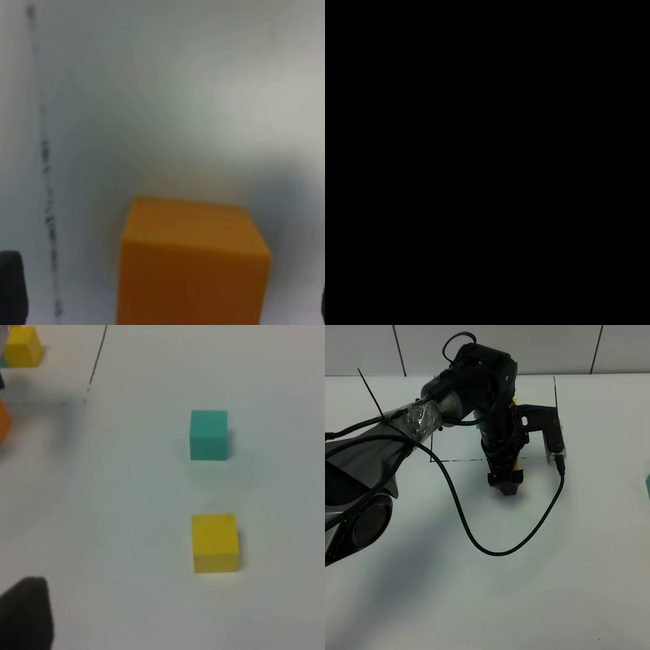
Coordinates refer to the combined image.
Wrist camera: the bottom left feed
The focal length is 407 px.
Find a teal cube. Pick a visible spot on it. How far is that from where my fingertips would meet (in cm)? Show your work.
Where the fingertips would meet: at (192, 594), depth ≈ 12.0 cm
Teal cube: at (208, 434), depth ≈ 43.2 cm
Ahead = object depth - fingertip depth = 43.2 - 12.0 = 31.2 cm
Right of the fingertips ≈ 2.9 cm
Down from the fingertips ≈ -9.0 cm
Straight-line distance = √(ahead² + right² + down²) = √(31.2² + 2.9² + (-9.0)²) = 32.6 cm
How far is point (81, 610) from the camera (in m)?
0.356
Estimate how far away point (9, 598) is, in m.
0.101
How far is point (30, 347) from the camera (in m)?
0.551
